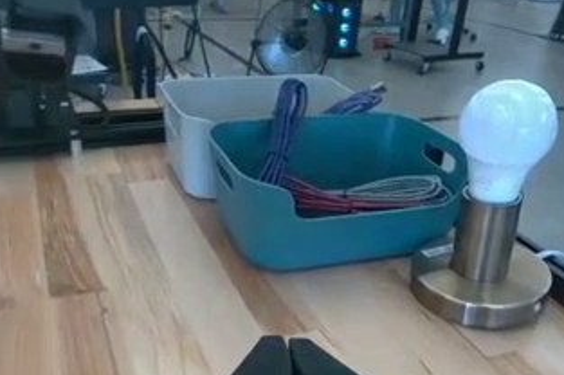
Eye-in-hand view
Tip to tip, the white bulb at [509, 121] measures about 8 centimeters.
